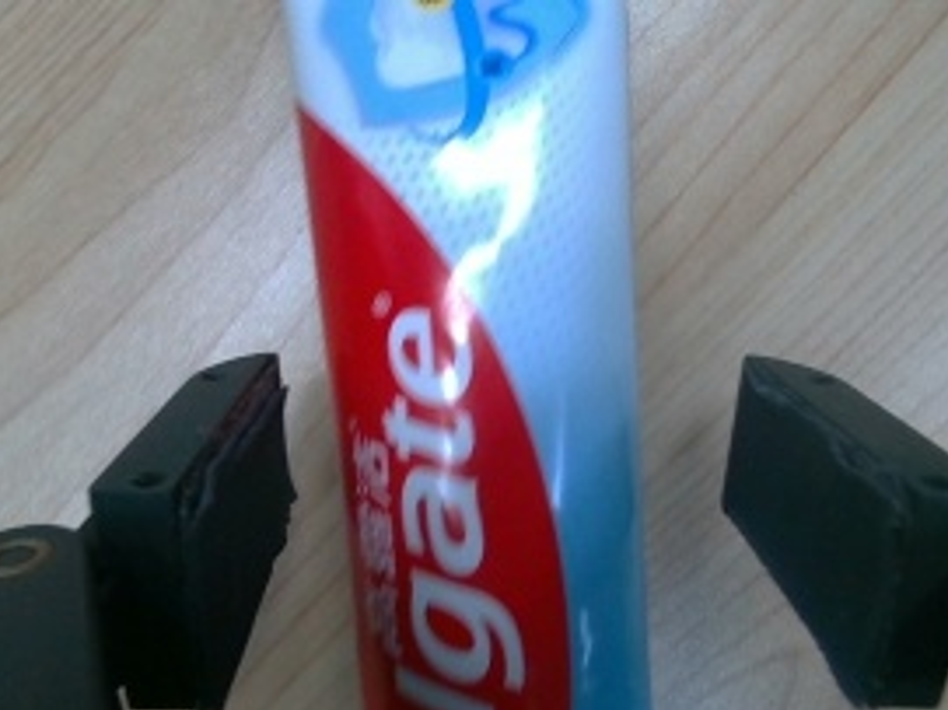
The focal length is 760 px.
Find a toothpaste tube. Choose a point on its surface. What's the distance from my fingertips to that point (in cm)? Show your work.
Where the fingertips would meet: pixel (495, 387), depth ≈ 10.8 cm
Toothpaste tube: pixel (474, 403), depth ≈ 8.7 cm
Ahead = object depth - fingertip depth = 8.7 - 10.8 = -2.1 cm
Right of the fingertips ≈ -0.3 cm
Down from the fingertips ≈ 0.3 cm
Total distance = sqrt(ahead^2 + right^2 + down^2) = sqrt((-2.1)^2 + (-0.3)^2 + 0.3^2) = 2.1 cm
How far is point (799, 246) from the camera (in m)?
0.12
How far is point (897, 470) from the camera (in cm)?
7.2
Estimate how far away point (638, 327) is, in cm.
11.9
